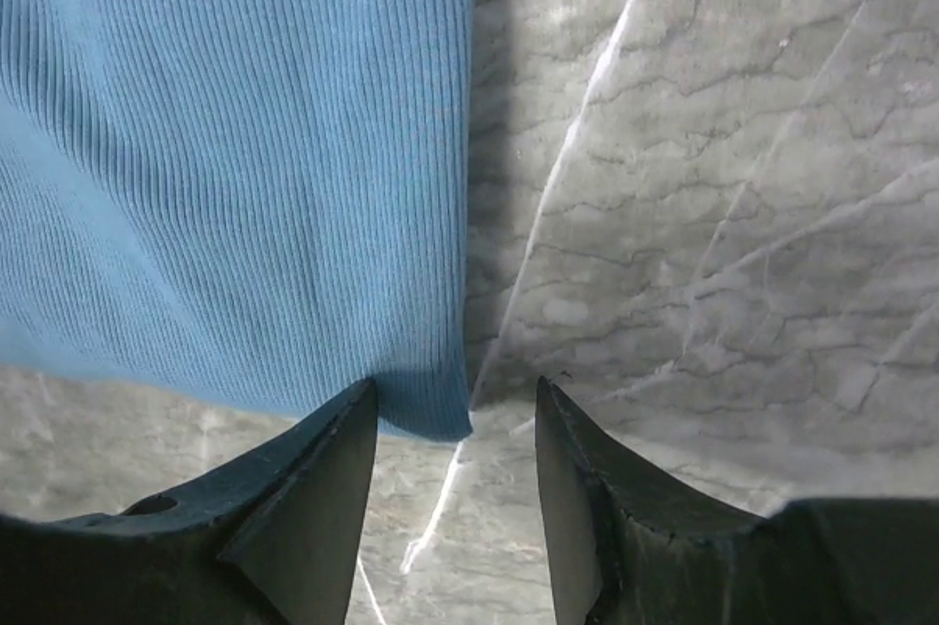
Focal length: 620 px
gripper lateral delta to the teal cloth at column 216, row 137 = 1.9 inches to the left
